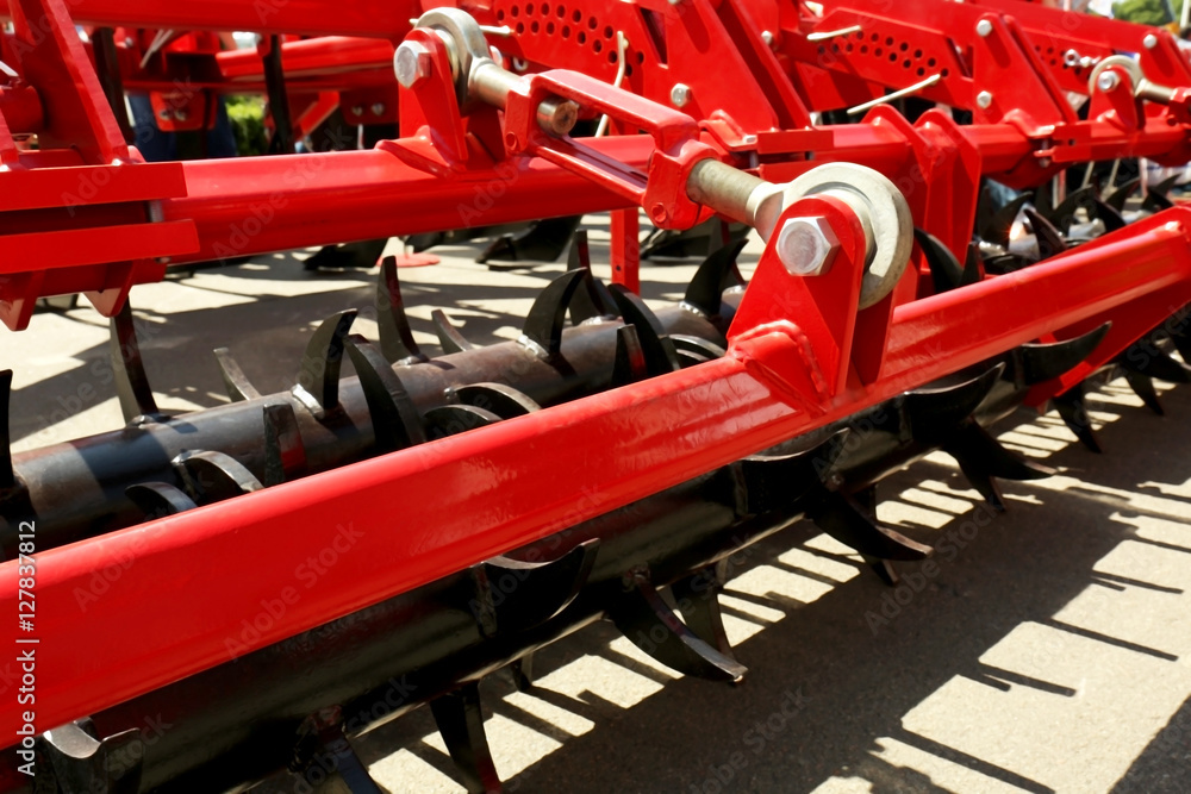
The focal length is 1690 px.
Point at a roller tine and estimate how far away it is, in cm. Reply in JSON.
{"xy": [528, 589], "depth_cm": 165.8}
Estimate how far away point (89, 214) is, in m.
1.653
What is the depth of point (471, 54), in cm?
192.6
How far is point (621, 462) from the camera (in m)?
1.487
